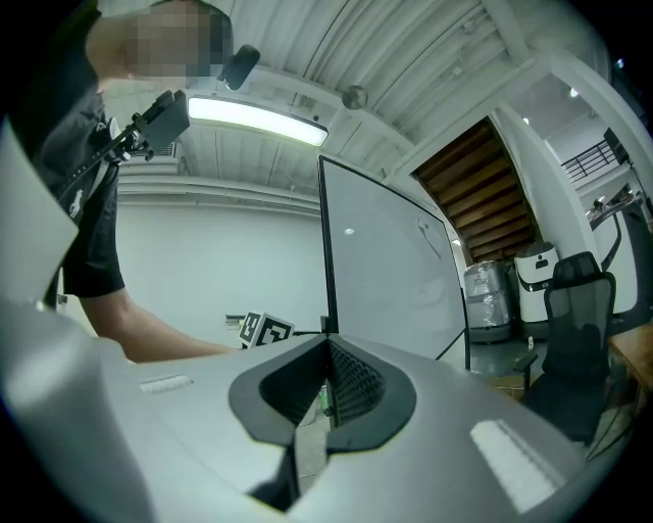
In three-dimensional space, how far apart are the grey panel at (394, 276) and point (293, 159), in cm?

Approximately 185.4 centimeters.

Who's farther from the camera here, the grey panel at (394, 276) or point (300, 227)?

Point (300, 227).

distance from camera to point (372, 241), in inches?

Approximately 20.7 inches.

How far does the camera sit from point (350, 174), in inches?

Approximately 23.2 inches.

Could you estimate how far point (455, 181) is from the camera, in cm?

Approximately 160.7 centimeters.

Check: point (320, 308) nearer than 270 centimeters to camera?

Yes.

